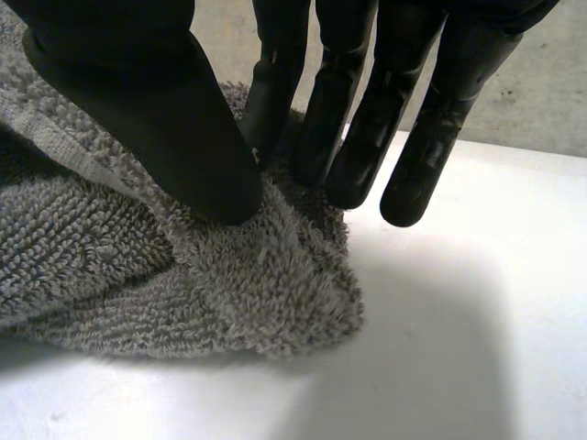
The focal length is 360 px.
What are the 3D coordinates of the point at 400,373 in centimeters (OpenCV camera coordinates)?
(6.9, 9.8, 22.4)

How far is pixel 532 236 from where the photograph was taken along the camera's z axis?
0.333m

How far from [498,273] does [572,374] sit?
88mm

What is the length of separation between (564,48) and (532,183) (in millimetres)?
211

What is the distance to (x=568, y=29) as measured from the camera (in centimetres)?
47.0

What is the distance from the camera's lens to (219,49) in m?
0.759

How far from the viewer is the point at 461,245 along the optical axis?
322 millimetres

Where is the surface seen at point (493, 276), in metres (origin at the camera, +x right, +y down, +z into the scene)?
(0.164, 0.048, 0.290)

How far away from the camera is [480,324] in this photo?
0.252m

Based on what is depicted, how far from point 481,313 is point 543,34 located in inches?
17.32

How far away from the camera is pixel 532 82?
507 mm

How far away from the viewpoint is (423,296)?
0.897 ft

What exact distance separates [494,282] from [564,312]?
4.7cm

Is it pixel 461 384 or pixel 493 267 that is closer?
pixel 461 384

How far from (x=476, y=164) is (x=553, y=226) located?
14.2 cm

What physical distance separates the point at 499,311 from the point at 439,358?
0.216 ft

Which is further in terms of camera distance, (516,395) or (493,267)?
(493,267)

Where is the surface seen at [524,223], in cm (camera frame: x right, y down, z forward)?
(23.0, 0.6, 35.2)

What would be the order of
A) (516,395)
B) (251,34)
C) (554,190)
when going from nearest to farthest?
(516,395), (554,190), (251,34)

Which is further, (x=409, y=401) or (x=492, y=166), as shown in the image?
(x=492, y=166)

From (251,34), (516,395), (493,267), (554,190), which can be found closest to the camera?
(516,395)

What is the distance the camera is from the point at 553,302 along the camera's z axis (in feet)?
0.872

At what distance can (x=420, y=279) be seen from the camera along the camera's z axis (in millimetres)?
288
